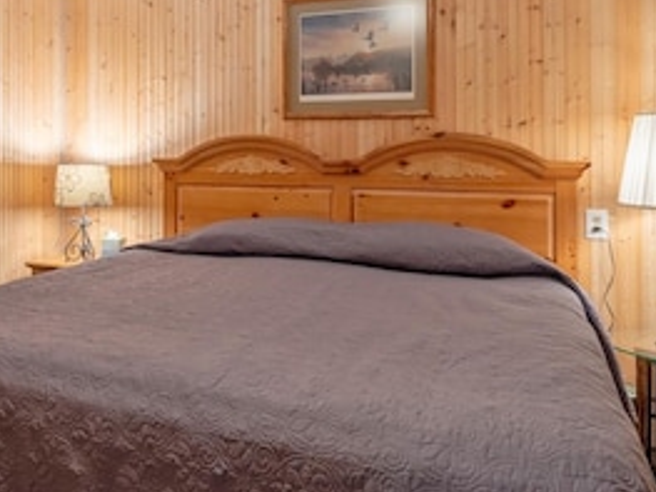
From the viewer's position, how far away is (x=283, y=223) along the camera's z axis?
3162 mm

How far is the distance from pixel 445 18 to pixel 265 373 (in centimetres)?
242

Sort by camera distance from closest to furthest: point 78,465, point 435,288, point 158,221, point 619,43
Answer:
point 78,465 → point 435,288 → point 619,43 → point 158,221

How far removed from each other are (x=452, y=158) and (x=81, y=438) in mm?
2405

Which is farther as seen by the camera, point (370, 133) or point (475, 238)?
point (370, 133)

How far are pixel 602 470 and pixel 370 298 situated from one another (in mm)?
1108

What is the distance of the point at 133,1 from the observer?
3.77 m

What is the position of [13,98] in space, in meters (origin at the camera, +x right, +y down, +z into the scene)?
(-1.76, -0.81, 3.55)

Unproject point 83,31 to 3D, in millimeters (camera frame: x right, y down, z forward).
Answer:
(-1480, -1300, 3887)

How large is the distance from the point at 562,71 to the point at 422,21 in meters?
0.65

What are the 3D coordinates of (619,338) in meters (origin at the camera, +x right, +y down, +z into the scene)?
(1.08, 0.33, 3.12)

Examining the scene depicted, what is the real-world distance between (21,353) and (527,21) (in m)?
2.72

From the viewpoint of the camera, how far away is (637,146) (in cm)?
302

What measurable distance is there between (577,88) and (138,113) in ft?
7.31

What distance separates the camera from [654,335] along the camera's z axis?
3164mm

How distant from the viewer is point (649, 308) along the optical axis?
337cm

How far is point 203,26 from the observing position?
12.1 ft

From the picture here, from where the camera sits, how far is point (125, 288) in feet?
7.54

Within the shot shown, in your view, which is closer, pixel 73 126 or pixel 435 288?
pixel 435 288

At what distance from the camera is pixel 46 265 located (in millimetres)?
3573

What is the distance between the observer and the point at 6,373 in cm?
153

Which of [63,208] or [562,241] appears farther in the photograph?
[63,208]

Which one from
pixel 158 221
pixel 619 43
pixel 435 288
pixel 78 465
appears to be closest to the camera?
pixel 78 465
